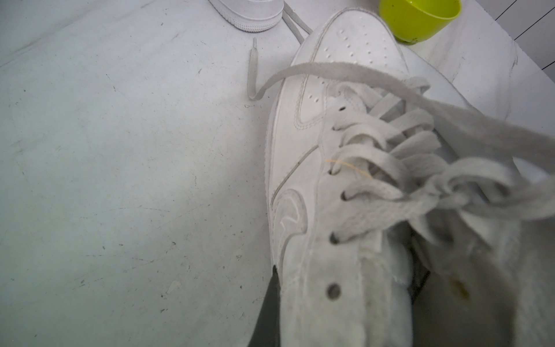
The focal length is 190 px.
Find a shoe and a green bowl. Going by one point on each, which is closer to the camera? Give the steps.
Shoe: at (253, 16), depth ≈ 21.6 cm
Green bowl: at (415, 18), depth ≈ 25.7 cm
Depths: 21.6 < 25.7
Answer: shoe
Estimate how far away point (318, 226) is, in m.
0.068
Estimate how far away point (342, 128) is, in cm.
8.6
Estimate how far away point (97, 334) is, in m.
0.121
